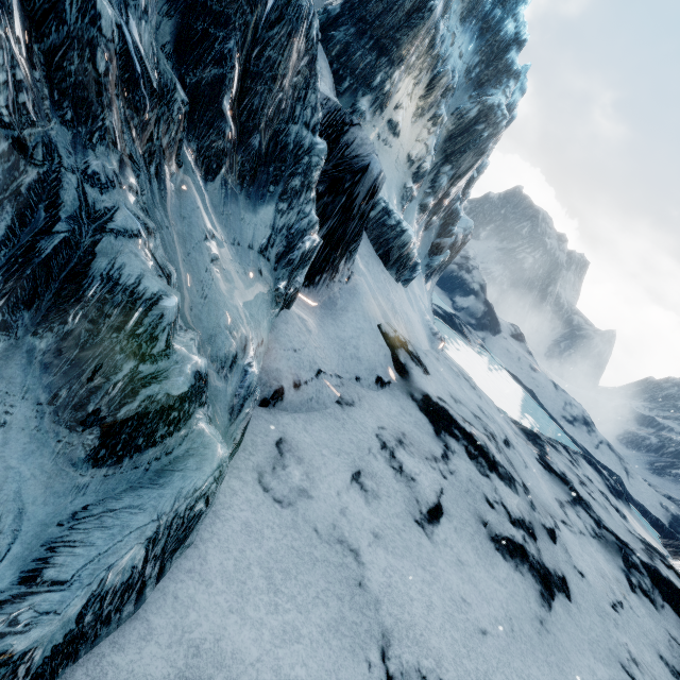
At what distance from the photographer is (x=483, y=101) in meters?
15.3

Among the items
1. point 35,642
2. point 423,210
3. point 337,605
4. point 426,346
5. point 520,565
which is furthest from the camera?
point 423,210

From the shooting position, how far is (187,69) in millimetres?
3113

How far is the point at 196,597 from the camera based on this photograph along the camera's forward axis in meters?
2.52

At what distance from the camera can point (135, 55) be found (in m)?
2.19

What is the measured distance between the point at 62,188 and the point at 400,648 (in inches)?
184

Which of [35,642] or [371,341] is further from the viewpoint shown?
[371,341]

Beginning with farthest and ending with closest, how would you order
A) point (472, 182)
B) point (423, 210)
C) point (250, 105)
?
point (472, 182)
point (423, 210)
point (250, 105)

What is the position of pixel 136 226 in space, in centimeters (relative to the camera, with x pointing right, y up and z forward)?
(-133, 74, 222)

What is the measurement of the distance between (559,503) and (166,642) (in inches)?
493

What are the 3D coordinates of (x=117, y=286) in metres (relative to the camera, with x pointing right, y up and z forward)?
(-1.33, 0.32, 2.04)

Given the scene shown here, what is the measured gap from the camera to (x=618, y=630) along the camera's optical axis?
23.9 feet

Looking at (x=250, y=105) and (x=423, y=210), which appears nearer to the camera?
(x=250, y=105)

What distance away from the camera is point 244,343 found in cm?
359

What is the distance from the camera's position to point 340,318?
754 centimetres

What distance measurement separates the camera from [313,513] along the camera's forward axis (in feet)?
12.5

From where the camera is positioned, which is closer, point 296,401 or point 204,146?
point 204,146

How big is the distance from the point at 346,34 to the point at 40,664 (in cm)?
1496

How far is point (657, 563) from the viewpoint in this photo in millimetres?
11641

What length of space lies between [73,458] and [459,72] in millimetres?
19097

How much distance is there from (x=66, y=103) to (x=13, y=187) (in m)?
0.56

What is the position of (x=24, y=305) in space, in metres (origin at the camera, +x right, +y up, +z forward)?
(-1.69, 0.19, 1.82)

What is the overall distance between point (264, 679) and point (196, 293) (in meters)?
3.04
